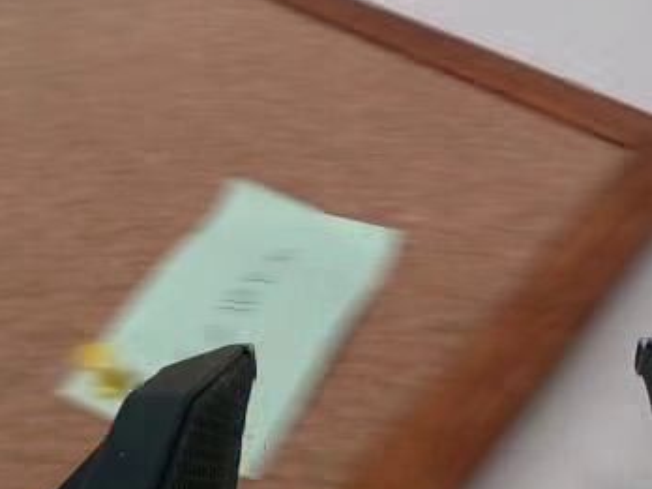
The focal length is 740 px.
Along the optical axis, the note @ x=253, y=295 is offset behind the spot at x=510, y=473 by 1.2 inches.
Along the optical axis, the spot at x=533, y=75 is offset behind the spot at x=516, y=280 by 2.4 inches.
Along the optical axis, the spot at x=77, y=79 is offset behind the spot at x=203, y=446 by 7.1 inches.
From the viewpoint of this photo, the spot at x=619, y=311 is 7.3 inches away.
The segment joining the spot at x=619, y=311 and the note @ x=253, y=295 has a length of 3.7 inches.
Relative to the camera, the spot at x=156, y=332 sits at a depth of 7.1 inches.
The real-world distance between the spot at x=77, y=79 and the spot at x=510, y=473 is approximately 7.6 inches.
